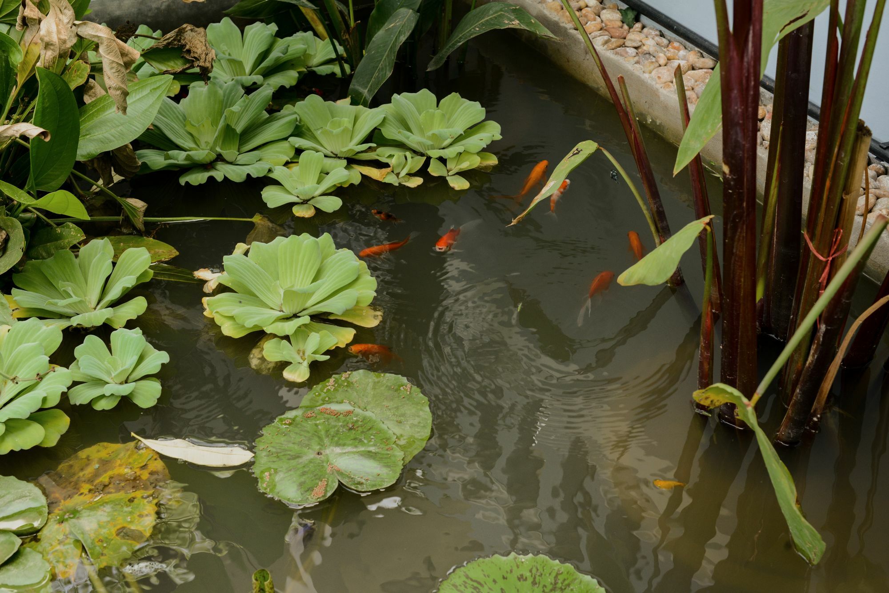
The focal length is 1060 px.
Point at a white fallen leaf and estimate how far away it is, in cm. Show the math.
Location: (199, 452)
Edges: (130, 433), (251, 458)
Size in pixels = sqrt((251 - 130)**2 + (458 - 433)**2) = 124 px
Real size ~ 12.0 cm
Depth = focal length * real size / size in pixels = 1060 * 12.0 / 124 = 102.6 cm
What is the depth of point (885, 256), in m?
1.16
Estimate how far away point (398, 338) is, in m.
1.14
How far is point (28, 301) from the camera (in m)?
1.12
